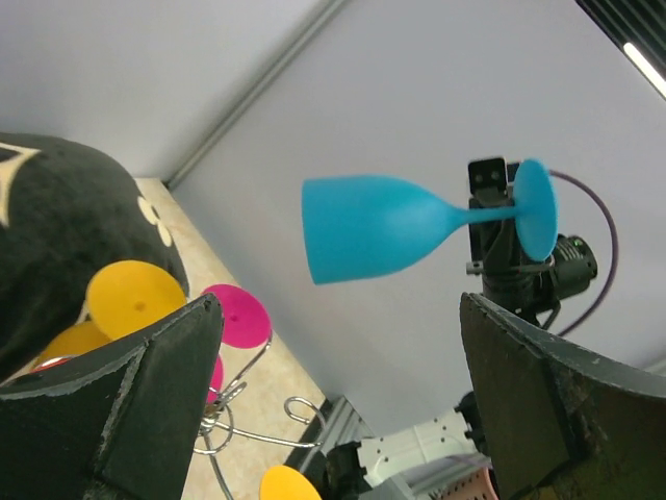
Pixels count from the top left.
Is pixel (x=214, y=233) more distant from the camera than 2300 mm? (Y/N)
N.

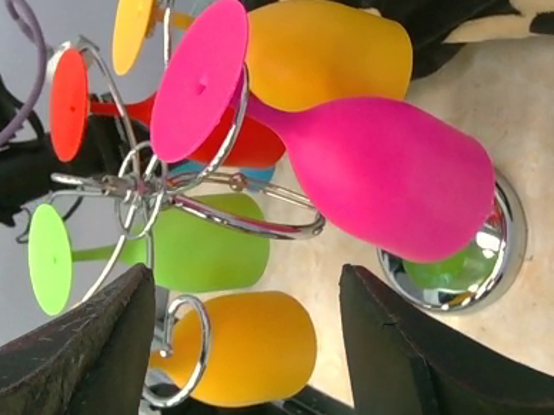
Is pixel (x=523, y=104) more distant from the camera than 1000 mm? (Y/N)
N.

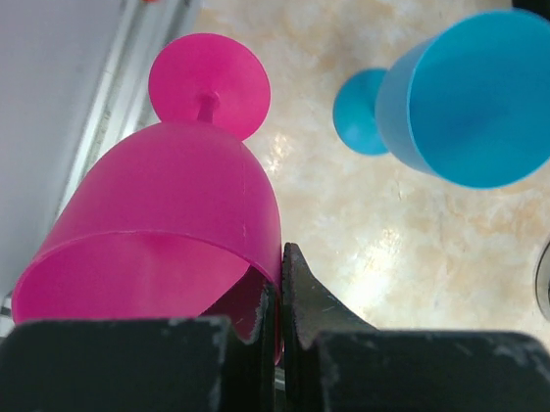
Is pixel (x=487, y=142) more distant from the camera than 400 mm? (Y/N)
N.

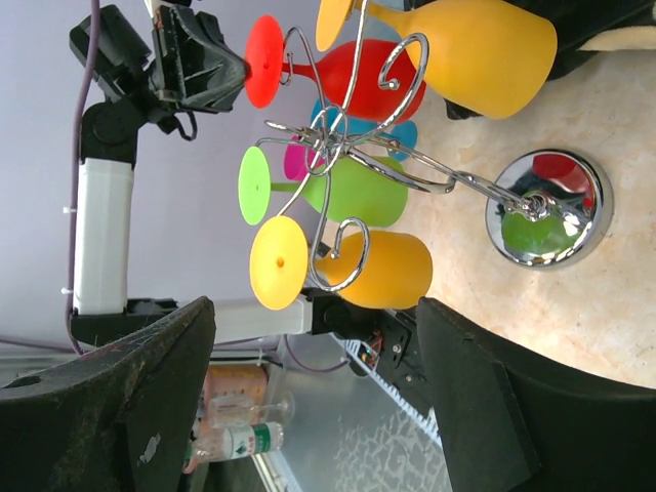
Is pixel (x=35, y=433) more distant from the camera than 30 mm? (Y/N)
Y.

